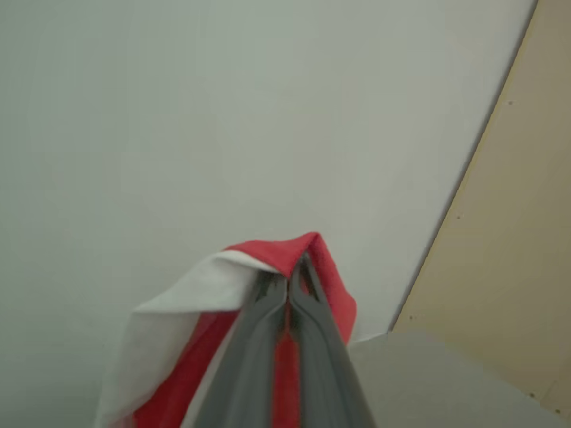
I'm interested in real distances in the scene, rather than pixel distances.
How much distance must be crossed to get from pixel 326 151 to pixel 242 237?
255mm

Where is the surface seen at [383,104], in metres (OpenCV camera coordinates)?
(0.222, -0.250, 0.676)

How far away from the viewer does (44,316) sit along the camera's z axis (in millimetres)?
443

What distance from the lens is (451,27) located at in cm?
70.6

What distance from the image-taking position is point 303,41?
52.3 centimetres

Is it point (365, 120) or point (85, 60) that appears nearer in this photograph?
point (85, 60)

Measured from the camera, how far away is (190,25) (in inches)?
16.76

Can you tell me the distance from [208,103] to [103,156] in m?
0.174

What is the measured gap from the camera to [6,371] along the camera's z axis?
434 mm

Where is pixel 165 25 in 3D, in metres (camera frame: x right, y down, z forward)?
(-0.164, -0.256, 0.410)

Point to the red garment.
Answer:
(337, 297)

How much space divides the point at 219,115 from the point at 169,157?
106mm

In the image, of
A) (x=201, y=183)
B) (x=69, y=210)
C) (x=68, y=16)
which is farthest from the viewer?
(x=201, y=183)

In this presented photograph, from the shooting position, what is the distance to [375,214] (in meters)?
0.802

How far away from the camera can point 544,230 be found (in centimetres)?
69.6

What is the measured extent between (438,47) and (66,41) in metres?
0.748

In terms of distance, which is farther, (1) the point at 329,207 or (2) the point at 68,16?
(1) the point at 329,207

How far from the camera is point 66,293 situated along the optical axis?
0.450 m
